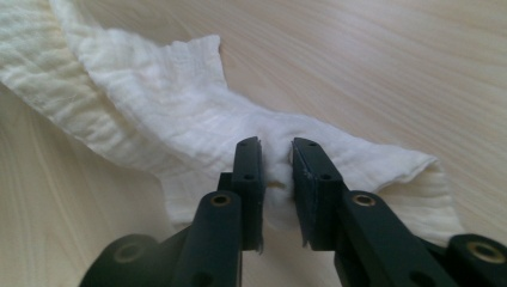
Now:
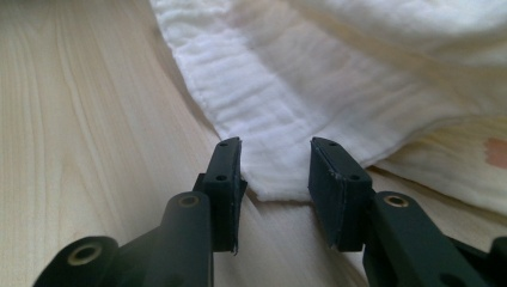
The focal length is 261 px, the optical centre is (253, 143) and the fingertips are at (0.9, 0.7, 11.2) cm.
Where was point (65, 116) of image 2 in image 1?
[43, 195]
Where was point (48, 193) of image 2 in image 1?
[36, 259]
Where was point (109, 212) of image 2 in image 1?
[83, 265]
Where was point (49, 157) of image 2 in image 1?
[34, 231]
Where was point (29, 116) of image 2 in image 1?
[15, 200]
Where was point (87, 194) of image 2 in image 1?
[66, 255]
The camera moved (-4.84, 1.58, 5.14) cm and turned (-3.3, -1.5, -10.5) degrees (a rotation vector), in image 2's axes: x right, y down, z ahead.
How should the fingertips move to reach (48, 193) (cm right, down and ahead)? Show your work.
Match in image 1: (36, 259)
Lens distortion: small, but the shift is too small to rely on once the turn is undone
Depth ≈ 12.7 cm
Right of the camera = (x - centre x) × depth / focal length = (48 - 253) × 12.7 / 261 = -10.0 cm
Down from the camera = (y - centre y) × depth / focal length = (193 - 143) × 12.7 / 261 = 2.4 cm
From the fingertips = (right, down, depth) - fingertips = (-10.0, 2.4, 12.7) - (0.9, 0.7, 11.2) = (-10.9, 1.7, 1.5) cm
Between the fingers? no
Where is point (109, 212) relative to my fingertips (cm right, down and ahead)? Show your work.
Match in image 1: (83, 265)
Lens distortion: small
With the camera's turn undone = (83, 265) rotated by (3.3, 1.5, 10.5) degrees = (79, 215)
Parallax in x = 79 - 109 = -30 px
Pixels from centre = 79 - 253 = -174 px
Depth = (focal length × move right - pixels from centre × move ahead) / parallax = (261 × (-4.84) - (-174) × 5.14) / (-30) = (-1263.24 - (-894.36)) / (-30) = -368.88 / (-30) = 12.3 cm
Right of the camera = (x - centre x) × depth / focal length = (109 - 253) × 12.3 / 261 = -6.8 cm
Down from the camera = (y - centre y) × depth / focal length = (212 - 143) × 12.3 / 261 = 3.3 cm
From the fingertips = (right, down, depth) - fingertips = (-6.8, 3.3, 12.3) - (0.9, 0.7, 11.2) = (-7.7, 2.6, 1.1) cm
Between the fingers? no
